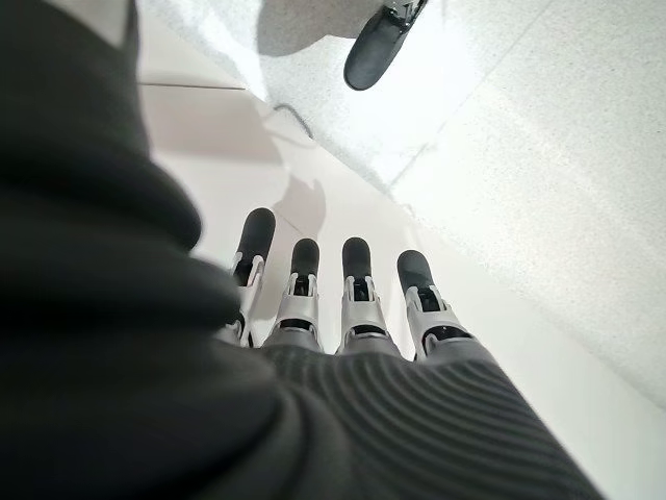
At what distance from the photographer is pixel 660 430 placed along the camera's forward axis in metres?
0.663

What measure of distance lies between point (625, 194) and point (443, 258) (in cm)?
33.5

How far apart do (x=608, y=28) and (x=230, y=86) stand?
53.9 centimetres

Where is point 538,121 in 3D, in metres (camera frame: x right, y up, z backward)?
(0.358, 0.170, -0.528)

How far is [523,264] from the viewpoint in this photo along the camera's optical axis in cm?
62.6

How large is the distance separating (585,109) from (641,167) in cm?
14.2

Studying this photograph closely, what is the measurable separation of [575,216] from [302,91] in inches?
20.26

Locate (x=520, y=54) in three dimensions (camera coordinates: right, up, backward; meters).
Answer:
(0.310, 0.258, -0.496)

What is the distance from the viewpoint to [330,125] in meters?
0.540

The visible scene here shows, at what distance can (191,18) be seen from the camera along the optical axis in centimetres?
48.6

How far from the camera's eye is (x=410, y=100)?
0.523 m

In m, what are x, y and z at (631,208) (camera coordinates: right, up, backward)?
(0.543, 0.036, -0.570)

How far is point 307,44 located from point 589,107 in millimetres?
442

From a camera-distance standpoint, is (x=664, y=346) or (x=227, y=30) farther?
(x=664, y=346)

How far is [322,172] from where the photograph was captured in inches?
16.88

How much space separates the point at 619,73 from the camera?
0.498 meters

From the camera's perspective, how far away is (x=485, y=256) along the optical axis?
0.627m

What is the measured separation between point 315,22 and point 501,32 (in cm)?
26.8

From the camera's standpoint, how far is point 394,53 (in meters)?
0.478
